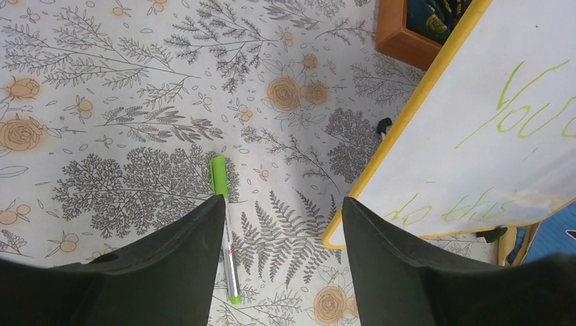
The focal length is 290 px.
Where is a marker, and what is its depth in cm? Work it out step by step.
Pixel: (219, 161)
Edge pixels: (216, 156), (233, 303)
Apparent size = √((233 − 216)² + (303 − 156)²) = 148 px
Real size ≈ 14.0 cm
Depth = focal length × real size ÷ apparent size = 290 × 14.0 ÷ 148 = 27.4 cm
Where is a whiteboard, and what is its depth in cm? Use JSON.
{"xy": [475, 172], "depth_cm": 25.3}
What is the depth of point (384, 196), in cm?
24.5
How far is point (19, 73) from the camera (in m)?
0.241
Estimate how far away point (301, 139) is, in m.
0.326
